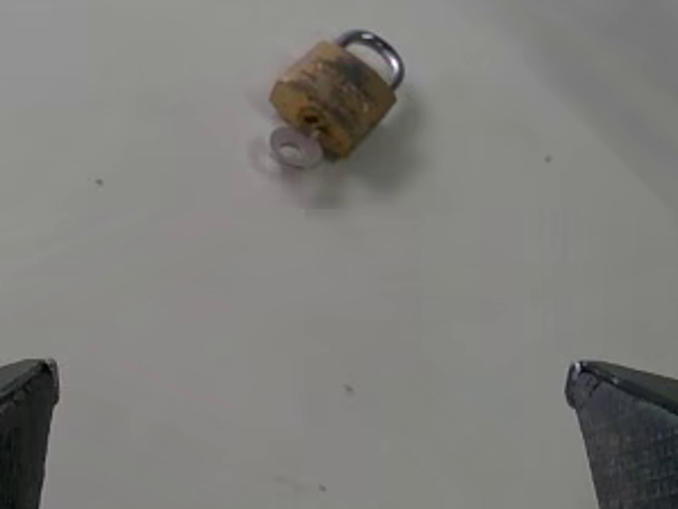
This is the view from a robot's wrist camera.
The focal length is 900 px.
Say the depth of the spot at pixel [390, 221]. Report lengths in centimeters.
About 21.9 centimeters
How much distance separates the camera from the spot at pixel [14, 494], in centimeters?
About 8.2 centimeters
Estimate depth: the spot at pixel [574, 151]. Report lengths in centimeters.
About 26.0 centimeters
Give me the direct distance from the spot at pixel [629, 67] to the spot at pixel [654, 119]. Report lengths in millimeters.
About 22 millimeters
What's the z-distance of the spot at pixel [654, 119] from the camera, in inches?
About 11.3 inches
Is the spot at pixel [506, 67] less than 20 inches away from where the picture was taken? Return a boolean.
True
